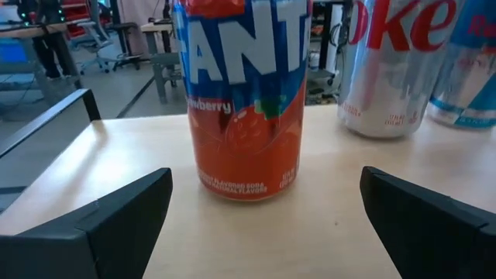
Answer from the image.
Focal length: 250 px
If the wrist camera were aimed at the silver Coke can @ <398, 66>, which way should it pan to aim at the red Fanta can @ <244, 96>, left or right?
left
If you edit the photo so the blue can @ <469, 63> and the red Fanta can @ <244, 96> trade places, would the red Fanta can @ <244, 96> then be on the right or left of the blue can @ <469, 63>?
right
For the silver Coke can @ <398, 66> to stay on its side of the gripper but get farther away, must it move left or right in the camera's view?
right
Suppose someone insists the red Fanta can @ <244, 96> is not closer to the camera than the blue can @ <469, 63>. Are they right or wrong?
wrong
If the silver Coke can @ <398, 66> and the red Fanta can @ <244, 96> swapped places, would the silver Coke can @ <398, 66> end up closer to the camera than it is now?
yes
